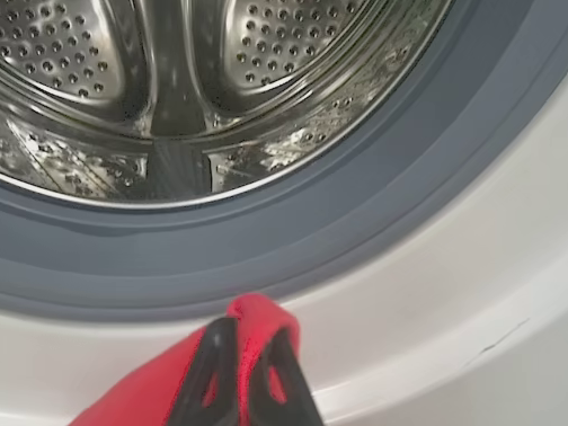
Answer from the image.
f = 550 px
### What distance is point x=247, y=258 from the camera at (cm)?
23.9 centimeters

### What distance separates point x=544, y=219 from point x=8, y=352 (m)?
0.251 meters

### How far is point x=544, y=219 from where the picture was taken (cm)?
25.0 centimeters

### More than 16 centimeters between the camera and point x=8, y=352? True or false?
true

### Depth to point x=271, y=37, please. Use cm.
48.3 centimeters

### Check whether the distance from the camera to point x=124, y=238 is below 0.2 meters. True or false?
false

